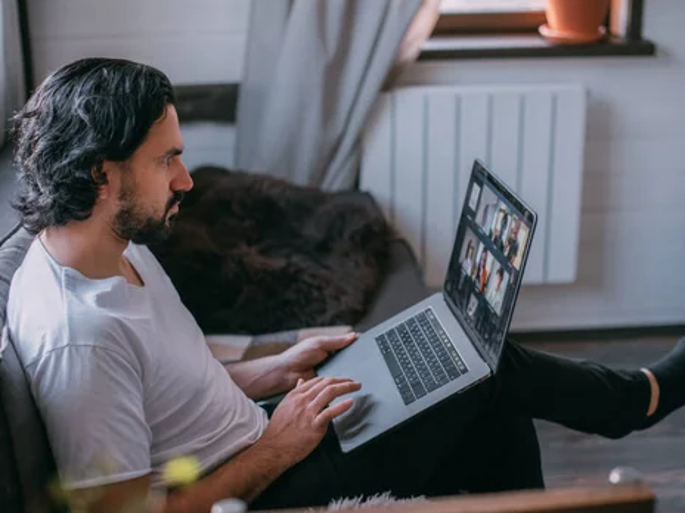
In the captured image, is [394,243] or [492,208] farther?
[394,243]

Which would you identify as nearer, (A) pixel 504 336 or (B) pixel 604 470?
(A) pixel 504 336

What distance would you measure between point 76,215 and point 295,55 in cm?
143

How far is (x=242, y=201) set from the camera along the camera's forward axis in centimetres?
263

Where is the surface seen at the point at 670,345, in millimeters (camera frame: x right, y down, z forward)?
(957, 260, 3202)

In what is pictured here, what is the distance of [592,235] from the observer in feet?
10.4

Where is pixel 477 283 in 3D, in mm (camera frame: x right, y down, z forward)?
(215, 44, 1753)

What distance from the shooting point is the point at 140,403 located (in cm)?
138

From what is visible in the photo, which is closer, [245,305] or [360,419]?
[360,419]

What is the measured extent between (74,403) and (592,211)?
7.03ft

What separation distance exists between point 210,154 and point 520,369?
58.7 inches

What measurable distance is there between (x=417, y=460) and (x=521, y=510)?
845 mm

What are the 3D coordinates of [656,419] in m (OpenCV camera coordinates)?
(0.57, 0.30, 1.99)

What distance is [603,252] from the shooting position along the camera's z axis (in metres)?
3.21

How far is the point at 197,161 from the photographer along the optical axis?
3042 millimetres

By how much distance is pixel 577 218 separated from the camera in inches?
119

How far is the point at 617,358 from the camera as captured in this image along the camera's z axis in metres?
3.10

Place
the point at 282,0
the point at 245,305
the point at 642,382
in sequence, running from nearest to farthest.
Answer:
the point at 642,382 < the point at 245,305 < the point at 282,0

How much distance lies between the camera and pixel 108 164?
147 cm

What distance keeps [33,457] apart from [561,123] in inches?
78.1

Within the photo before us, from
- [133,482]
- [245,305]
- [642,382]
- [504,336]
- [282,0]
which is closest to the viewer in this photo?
[133,482]

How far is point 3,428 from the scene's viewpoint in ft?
4.21

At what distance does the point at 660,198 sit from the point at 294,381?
1698 millimetres
